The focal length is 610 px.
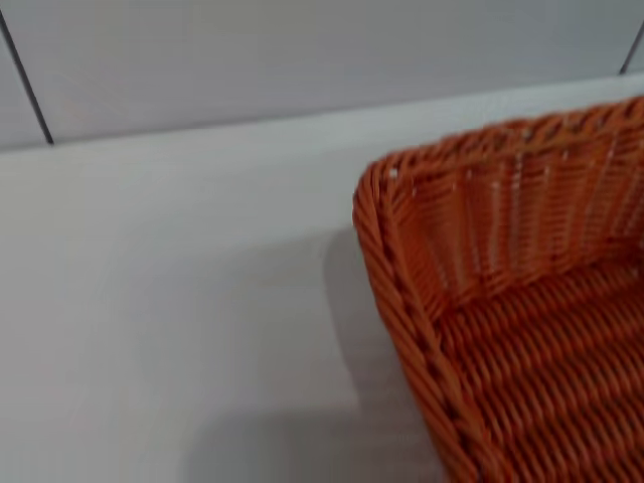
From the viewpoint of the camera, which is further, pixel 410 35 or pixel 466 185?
pixel 410 35

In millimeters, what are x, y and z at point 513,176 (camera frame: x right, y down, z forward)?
(93, -32, 289)

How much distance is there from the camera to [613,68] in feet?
1.500

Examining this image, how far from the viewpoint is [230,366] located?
0.993 ft

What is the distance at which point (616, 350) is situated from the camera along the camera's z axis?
0.303 metres

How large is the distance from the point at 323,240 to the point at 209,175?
0.294 feet

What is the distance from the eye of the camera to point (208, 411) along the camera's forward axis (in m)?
0.288

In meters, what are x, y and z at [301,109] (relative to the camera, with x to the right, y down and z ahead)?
(-0.010, -0.093, 0.421)

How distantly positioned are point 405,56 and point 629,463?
27.0 centimetres

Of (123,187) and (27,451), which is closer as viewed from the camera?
(27,451)

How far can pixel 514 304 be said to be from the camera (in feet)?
1.048

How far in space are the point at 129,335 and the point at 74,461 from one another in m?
0.065

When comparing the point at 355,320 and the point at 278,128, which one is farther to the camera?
the point at 278,128

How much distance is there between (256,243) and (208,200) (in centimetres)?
4.5

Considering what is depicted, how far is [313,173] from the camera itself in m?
0.390

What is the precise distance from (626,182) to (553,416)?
0.123 metres

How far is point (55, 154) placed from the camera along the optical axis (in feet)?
1.303

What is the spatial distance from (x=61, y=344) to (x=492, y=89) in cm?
33.0

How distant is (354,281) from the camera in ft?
1.102

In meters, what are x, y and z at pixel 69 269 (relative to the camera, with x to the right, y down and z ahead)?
(-0.135, 0.014, 0.340)

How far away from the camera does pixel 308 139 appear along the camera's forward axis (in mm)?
411
